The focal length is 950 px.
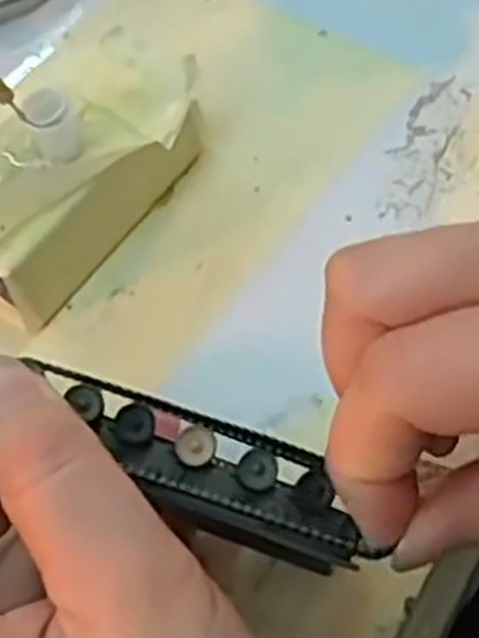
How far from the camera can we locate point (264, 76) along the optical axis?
1.017 feet

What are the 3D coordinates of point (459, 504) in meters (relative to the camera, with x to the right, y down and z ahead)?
(0.043, 0.036, 0.188)

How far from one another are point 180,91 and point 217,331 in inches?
2.71

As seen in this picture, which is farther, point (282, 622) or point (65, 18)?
point (65, 18)

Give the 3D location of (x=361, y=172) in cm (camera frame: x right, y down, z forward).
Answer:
(3.8, -4.6, 29.0)

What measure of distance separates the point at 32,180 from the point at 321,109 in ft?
0.33

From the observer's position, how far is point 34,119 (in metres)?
0.25

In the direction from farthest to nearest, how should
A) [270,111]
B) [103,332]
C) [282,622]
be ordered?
[270,111] > [103,332] > [282,622]

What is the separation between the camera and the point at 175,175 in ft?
0.95

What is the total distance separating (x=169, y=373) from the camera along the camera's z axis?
26.3cm

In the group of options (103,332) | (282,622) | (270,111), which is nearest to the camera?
(282,622)

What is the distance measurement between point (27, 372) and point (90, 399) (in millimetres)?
14

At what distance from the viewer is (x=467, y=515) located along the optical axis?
18.7cm

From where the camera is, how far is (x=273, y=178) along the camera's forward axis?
11.46 inches

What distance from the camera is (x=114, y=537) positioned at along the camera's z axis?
0.17 meters

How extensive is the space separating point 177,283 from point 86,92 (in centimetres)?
6.1

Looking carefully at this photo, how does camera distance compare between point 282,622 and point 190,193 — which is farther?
point 190,193

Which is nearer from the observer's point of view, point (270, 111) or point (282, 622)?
point (282, 622)

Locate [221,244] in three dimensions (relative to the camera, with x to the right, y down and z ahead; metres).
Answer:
(-0.005, -0.022, 0.281)

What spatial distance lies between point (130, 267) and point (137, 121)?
0.04m

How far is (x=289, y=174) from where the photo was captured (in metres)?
0.29

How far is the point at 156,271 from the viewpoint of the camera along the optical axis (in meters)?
0.28

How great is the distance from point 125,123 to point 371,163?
7.8 centimetres
